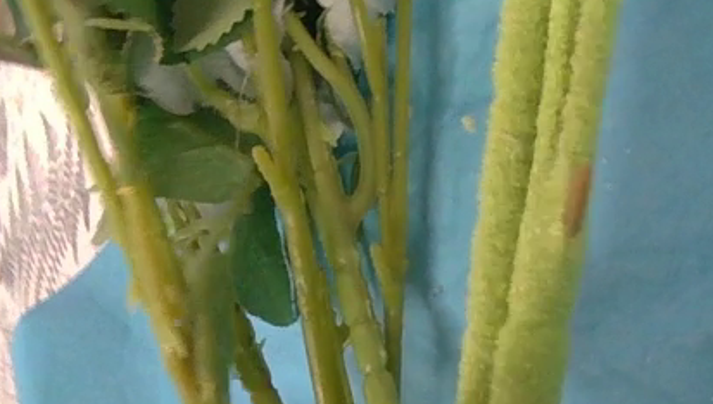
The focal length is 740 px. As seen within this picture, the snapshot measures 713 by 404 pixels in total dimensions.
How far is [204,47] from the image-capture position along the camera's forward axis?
0.439 feet

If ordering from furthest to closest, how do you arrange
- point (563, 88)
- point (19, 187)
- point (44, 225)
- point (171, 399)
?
1. point (19, 187)
2. point (44, 225)
3. point (171, 399)
4. point (563, 88)

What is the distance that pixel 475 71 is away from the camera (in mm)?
132

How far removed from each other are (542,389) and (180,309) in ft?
0.243

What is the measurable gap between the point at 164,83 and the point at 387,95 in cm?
4.0

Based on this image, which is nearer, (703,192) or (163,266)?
(703,192)

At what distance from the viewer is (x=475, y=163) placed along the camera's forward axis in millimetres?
131

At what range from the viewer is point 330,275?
136 millimetres

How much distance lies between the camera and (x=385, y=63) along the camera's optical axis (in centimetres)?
13.8

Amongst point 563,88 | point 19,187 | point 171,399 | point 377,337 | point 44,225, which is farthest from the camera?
point 19,187

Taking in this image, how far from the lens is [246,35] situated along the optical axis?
0.137 meters

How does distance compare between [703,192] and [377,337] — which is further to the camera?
[377,337]

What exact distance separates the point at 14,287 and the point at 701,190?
1.243 feet

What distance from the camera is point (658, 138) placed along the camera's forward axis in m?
0.100

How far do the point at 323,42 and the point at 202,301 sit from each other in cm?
5.2

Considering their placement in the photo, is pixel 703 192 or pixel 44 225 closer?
pixel 703 192

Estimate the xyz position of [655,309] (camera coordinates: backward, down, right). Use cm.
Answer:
(-9.8, 1.5, 4.2)

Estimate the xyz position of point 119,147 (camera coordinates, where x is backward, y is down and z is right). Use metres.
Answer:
(-0.134, -0.009, -0.039)

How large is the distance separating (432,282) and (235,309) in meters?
0.038

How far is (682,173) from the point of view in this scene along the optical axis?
0.096m

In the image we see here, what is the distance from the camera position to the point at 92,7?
135 mm

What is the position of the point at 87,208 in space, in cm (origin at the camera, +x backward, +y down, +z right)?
(-31.3, 0.3, -10.4)
